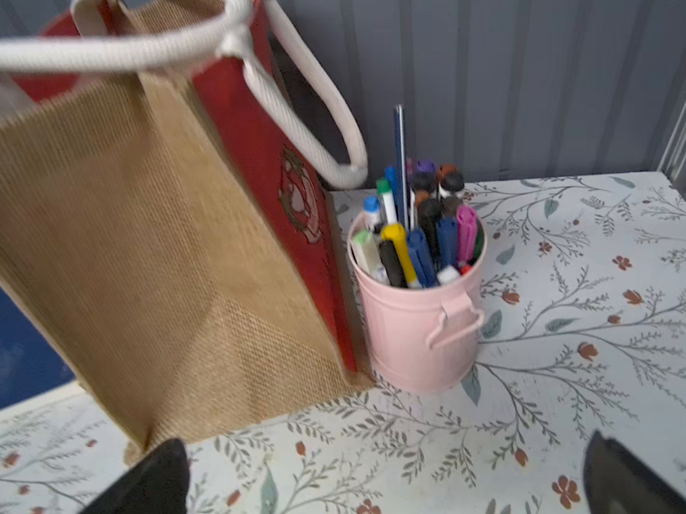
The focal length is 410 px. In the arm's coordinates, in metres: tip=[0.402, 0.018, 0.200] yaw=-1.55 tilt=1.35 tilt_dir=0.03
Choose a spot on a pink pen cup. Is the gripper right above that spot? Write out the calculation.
Pink pen cup: at (422, 325)
Spot straight below the gripper: below the image
Offset right in the image ≈ 0.009 m
Offset up in the image ≈ 0.124 m
Image right, in the arm's axes = (cos(yaw), sin(yaw)) = (cos(-1.55), sin(-1.55)) = (0.021, -1.000)
Image up, in the arm's axes = (-sin(yaw), cos(yaw)) = (1.000, 0.021)
Move = offset right * image right + offset up * image up = 0.009 * (0.021, -1.000) + 0.124 * (1.000, 0.021) = (0.124, -0.006) m
Target = tip + move = (0.402, 0.018) + (0.124, -0.006) = (0.526, 0.012) m
Length of the move = sqrt(0.124^2 + (-0.006)^2) = 0.124 m
Lined up (within 0.02 m)? 0.124 >= 0.02, so no
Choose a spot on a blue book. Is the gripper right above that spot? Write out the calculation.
Blue book: at (0, 366)
Spot straight below the gripper: below the image
Offset right in the image ≈ -0.347 m
Offset up in the image ≈ 0.156 m
Image right, in the arm's axes = (cos(yaw), sin(yaw)) = (cos(-1.55), sin(-1.55)) = (0.021, -1.000)
Image up, in the arm's axes = (-sin(yaw), cos(yaw)) = (1.000, 0.021)
Move = offset right * image right + offset up * image up = -0.347 * (0.021, -1.000) + 0.156 * (1.000, 0.021) = (0.149, 0.350) m
Target = tip + move = (0.402, 0.018) + (0.149, 0.350) = (0.551, 0.368) m
Length of the move = sqrt(0.149^2 + 0.350^2) = 0.380 m
Lined up (within 0.02 m)? 0.380 >= 0.02, so no
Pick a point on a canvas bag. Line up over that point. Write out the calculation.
Canvas bag: at (117, 162)
Spot straight below the gripper: below the image
Offset right in the image ≈ -0.139 m
Offset up in the image ≈ 0.134 m
Image right, in the arm's axes = (cos(yaw), sin(yaw)) = (cos(-1.55), sin(-1.55)) = (0.021, -1.000)
Image up, in the arm's axes = (-sin(yaw), cos(yaw)) = (1.000, 0.021)
Move = offset right * image right + offset up * image up = -0.139 * (0.021, -1.000) + 0.134 * (1.000, 0.021) = (0.131, 0.142) m
Target = tip + move = (0.402, 0.018) + (0.131, 0.142) = (0.533, 0.160) m
Length of the move = sqrt(0.131^2 + 0.142^2) = 0.193 m
Lined up before the move (within 0.02 m)? 0.193 >= 0.02, so no
